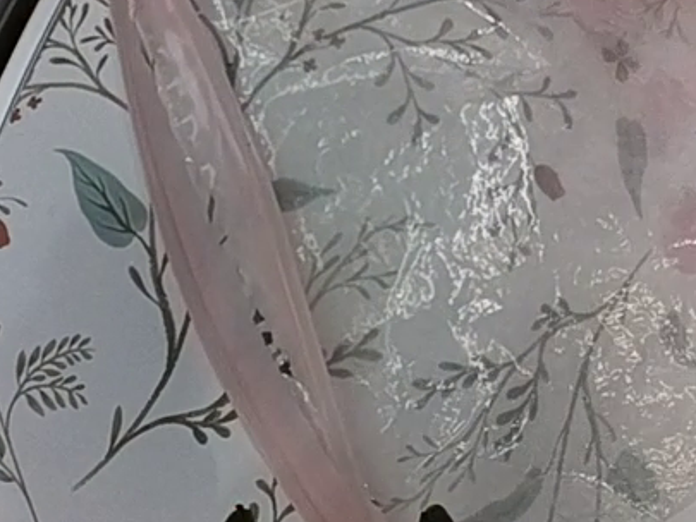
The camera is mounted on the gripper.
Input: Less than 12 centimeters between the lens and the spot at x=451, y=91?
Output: no
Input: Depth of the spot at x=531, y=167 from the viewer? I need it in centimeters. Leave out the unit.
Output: 16.2
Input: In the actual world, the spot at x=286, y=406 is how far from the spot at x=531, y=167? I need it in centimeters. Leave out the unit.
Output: 9.5
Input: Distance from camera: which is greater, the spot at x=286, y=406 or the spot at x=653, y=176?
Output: spot at x=653, y=176
